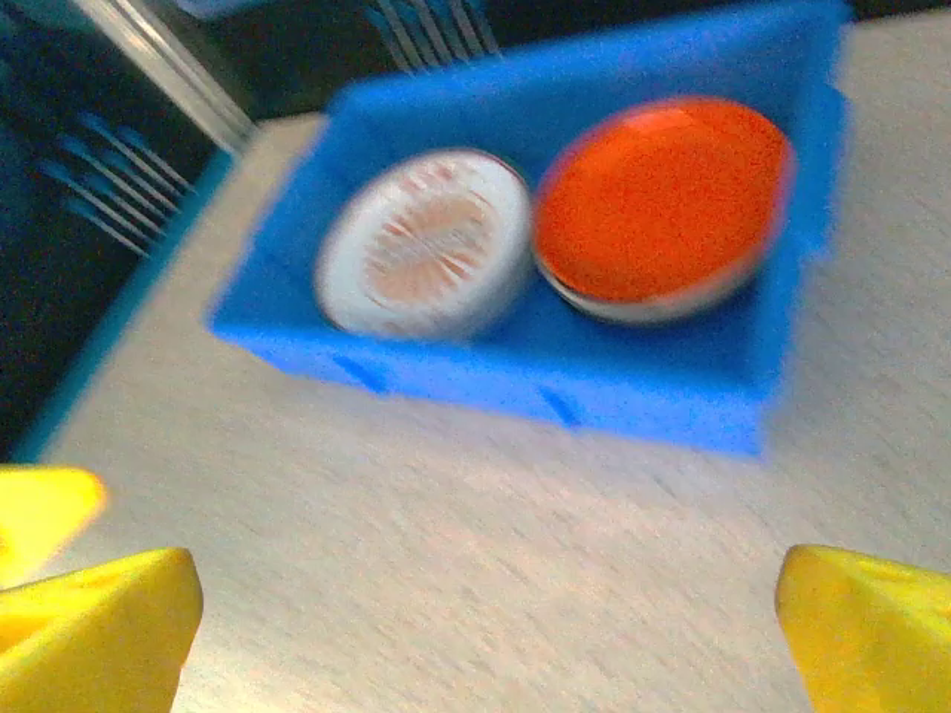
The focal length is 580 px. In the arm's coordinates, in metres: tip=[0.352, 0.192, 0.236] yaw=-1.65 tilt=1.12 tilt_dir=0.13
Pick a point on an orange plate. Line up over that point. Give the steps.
Orange plate: at (659, 204)
Going straight down, the gripper lands at: (691, 699)
Gap right in the picture ≈ 0.043 m (as if seen from straight overhead; perspective puts the point's pixel left of the landing spot)
Gap up in the picture ≈ 0.256 m
Picture right, in the arm's axes = (cos(yaw), sin(yaw)) = (cos(-1.65), sin(-1.65)) = (-0.079, -0.997)
Picture up, in the arm's axes = (-sin(yaw), cos(yaw)) = (0.997, -0.079)
Move = gap right · picture right + gap up · picture up = 0.043 · (-0.079, -0.997) + 0.256 · (0.997, -0.079) = (0.252, -0.063) m
Goal = tip + move = (0.352, 0.192) + (0.252, -0.063) = (0.604, 0.129) m
Length of the move = √(0.252² + (-0.063)²) = 0.260 m
Lined up already (within 0.02 m)? 0.260 ≥ 0.02, so no
